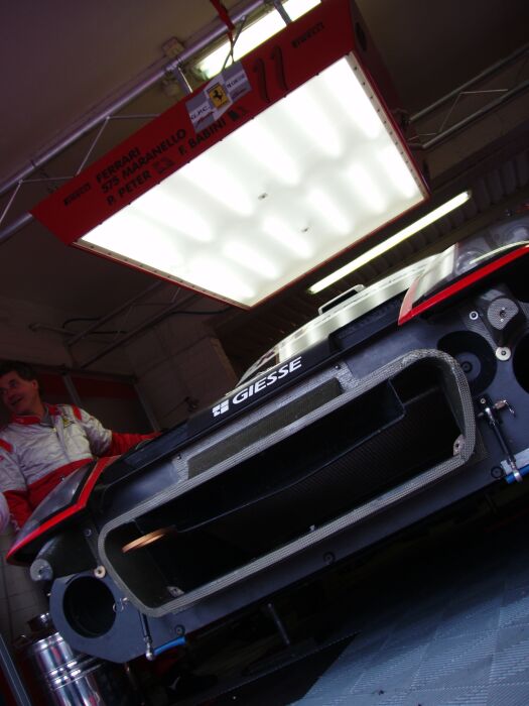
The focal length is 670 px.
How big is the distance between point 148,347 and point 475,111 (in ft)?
18.3

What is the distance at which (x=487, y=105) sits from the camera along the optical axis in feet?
26.4

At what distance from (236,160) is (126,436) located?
2111mm

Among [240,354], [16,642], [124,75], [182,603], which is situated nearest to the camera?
[182,603]

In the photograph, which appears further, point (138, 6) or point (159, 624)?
point (138, 6)

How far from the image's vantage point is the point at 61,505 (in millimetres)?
2824

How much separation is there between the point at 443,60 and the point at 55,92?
15.5ft

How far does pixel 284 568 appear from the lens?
258cm

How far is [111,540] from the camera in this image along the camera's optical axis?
8.77 ft

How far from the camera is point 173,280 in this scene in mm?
5809

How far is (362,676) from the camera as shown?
7.43ft

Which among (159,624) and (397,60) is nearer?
(159,624)

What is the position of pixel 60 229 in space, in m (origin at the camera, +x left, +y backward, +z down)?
(1.36, -4.46, -0.83)

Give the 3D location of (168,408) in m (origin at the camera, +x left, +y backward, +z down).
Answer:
(1.40, -9.74, 0.82)

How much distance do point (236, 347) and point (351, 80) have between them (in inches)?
310

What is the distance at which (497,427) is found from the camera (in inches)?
90.5

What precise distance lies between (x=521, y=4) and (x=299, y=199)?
4093 millimetres

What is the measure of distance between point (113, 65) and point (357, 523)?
4494 millimetres

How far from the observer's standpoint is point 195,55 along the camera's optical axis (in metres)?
5.17

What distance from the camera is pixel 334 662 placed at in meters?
2.73

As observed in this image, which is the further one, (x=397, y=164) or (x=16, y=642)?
(x=397, y=164)

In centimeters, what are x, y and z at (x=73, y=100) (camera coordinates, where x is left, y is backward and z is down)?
(158, -552, -209)

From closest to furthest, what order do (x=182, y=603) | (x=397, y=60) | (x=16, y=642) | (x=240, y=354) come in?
(x=182, y=603)
(x=16, y=642)
(x=397, y=60)
(x=240, y=354)
